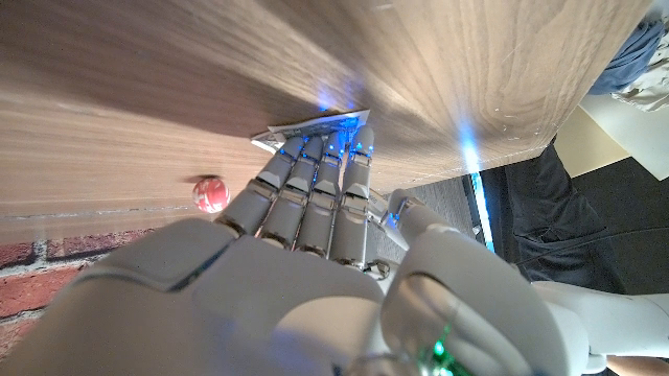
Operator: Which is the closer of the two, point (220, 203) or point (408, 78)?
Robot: point (408, 78)
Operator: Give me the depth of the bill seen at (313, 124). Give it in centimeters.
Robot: 13.2
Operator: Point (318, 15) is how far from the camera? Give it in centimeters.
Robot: 7.2
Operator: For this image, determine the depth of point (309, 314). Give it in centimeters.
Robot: 5.7
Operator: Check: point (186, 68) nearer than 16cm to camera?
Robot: yep
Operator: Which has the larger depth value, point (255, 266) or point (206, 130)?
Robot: point (206, 130)
